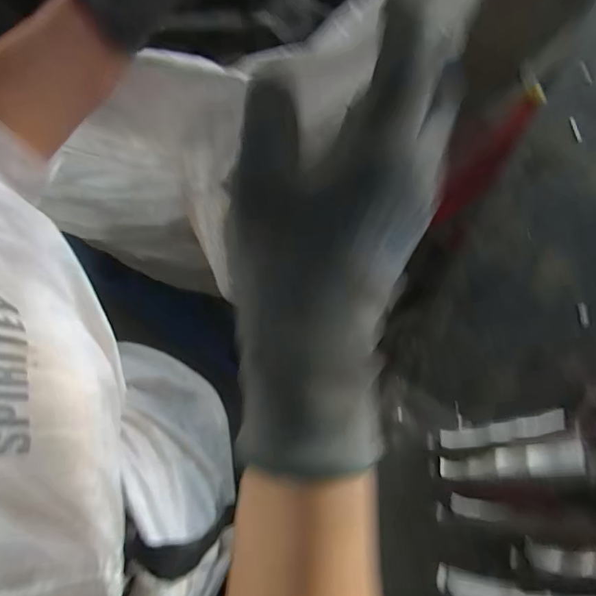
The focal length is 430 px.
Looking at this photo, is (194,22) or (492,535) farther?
(194,22)

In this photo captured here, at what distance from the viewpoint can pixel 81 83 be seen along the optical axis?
0.900 feet

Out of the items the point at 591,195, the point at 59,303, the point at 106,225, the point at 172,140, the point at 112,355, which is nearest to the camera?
the point at 59,303

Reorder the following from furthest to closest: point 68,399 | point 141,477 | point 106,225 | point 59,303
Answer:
point 106,225 > point 141,477 > point 59,303 > point 68,399

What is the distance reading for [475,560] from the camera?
1.229 ft

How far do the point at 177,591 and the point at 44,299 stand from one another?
20.9 cm

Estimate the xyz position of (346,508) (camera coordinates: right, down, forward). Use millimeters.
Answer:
(16, 73, 154)

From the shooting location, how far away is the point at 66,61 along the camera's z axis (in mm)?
261

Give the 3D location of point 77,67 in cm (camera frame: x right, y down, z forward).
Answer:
(-14.4, -15.0, 26.6)

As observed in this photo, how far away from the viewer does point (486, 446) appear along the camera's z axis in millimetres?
377

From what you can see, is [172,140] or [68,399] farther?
[172,140]

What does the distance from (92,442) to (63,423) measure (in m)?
0.021

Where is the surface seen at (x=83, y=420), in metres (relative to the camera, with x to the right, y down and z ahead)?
(-0.110, 0.063, 0.216)

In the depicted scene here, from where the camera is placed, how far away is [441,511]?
367 mm

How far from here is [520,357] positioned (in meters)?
0.422

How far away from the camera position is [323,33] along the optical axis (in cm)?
33.9

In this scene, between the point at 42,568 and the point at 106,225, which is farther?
the point at 106,225

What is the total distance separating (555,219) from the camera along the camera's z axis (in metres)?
0.457

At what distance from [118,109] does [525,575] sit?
51.2cm

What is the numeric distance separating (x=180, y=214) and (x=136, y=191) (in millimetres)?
72

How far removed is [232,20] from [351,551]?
0.465 m

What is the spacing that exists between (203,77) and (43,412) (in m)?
0.295

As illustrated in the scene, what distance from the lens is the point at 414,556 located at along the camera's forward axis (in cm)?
39.2
